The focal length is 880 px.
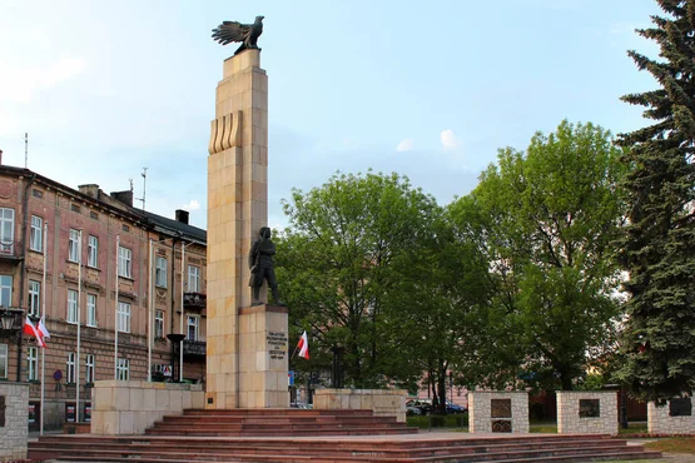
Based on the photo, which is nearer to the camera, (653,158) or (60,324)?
(653,158)

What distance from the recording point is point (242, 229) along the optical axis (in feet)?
91.3

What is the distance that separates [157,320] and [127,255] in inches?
202

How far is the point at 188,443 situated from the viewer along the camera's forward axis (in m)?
20.9

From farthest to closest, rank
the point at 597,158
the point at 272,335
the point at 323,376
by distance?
1. the point at 323,376
2. the point at 597,158
3. the point at 272,335

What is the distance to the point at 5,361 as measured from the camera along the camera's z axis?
40261 millimetres

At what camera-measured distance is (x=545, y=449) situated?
2064 centimetres

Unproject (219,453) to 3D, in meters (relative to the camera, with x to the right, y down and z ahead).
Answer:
(-2.85, 4.96, 19.55)

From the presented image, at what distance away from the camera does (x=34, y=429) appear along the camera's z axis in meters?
40.0

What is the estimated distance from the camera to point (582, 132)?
1705 inches

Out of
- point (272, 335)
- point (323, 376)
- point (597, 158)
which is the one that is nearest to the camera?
point (272, 335)

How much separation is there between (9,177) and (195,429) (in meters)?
23.2

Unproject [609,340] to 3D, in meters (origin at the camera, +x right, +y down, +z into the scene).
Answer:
(12.54, 5.25, 42.01)

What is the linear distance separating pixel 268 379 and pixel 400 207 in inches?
850

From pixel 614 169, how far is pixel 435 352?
1271 cm

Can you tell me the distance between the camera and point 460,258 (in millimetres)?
45690

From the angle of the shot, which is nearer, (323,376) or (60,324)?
(60,324)

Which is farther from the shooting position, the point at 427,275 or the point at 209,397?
the point at 427,275

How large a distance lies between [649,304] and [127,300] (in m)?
32.9

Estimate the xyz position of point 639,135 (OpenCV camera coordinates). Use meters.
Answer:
(9.25, -3.04, 27.88)

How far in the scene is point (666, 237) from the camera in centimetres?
2677

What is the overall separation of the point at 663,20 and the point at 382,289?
2143cm

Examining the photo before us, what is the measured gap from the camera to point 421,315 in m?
45.3
